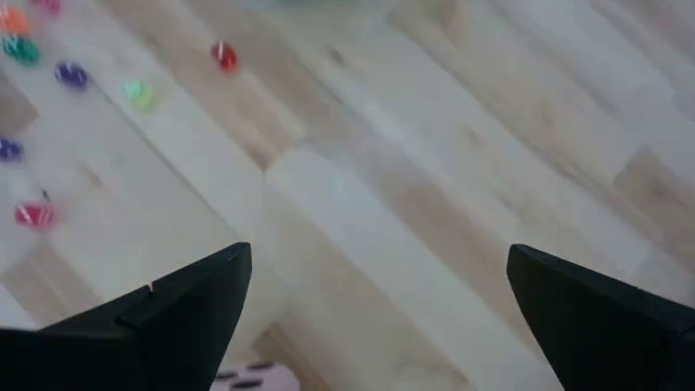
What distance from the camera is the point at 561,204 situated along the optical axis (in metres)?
0.26

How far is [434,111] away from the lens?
268 mm

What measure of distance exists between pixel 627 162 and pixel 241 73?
11.81 inches

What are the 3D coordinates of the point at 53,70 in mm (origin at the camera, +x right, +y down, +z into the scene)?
(-224, -97, 266)

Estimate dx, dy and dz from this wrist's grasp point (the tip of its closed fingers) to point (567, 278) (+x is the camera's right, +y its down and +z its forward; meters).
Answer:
(0.040, 0.000, -0.028)

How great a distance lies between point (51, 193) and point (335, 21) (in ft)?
0.81

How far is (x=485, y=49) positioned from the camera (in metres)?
0.28

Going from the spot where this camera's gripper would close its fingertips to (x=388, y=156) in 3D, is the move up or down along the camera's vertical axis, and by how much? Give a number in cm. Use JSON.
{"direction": "up", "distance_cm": 4.8}

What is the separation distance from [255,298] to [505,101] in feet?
0.77

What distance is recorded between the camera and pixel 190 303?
7.4 centimetres

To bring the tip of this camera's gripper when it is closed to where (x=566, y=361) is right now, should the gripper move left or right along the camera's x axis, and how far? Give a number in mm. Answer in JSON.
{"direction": "right", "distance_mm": 41}

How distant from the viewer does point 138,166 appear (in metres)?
0.25

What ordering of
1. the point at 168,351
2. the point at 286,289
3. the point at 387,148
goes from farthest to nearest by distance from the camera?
the point at 387,148 → the point at 286,289 → the point at 168,351

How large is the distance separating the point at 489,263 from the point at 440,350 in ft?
0.22

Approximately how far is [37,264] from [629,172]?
1.408 ft

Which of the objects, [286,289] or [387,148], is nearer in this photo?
[286,289]

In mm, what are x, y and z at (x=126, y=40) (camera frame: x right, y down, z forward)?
(-172, -122, 272)

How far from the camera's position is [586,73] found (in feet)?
0.91

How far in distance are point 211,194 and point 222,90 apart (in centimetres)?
8.1

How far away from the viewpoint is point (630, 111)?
272 mm

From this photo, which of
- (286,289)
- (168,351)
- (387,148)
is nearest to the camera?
(168,351)

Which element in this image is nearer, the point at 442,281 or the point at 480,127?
the point at 442,281

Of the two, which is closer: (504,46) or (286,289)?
(286,289)

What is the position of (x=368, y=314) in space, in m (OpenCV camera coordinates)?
(0.014, 0.079, 0.239)

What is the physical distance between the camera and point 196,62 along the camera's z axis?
270 mm

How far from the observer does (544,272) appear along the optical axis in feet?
0.29

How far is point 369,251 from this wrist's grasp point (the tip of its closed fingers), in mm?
139
